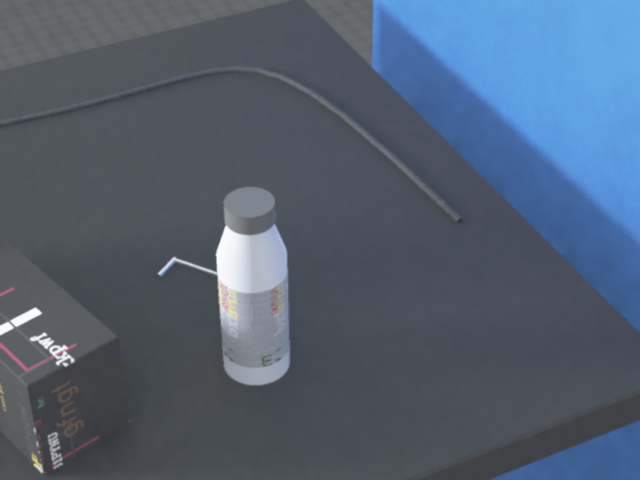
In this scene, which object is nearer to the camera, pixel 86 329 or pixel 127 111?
pixel 86 329

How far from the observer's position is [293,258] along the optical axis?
96.8cm

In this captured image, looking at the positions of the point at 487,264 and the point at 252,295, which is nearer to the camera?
the point at 252,295

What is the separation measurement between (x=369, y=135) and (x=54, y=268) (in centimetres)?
27.4

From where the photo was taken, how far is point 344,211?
1011 mm

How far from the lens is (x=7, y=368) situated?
2.549ft

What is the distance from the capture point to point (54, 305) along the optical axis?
32.21 inches

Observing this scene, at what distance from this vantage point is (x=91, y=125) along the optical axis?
1103 millimetres

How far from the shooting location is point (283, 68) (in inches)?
46.06

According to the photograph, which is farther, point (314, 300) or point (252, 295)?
point (314, 300)

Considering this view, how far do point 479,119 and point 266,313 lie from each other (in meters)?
0.428

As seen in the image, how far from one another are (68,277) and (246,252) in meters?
0.196

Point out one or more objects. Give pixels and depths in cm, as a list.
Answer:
- hex key (187, 265): 96.0 cm

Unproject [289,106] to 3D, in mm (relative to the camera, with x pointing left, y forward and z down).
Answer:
(25, 1123, -109)

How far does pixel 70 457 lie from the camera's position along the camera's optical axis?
2.684 ft

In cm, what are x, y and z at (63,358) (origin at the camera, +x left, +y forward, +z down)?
(14.6, 78.2, 6.7)

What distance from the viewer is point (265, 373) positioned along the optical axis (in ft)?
2.835

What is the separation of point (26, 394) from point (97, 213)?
0.263 m
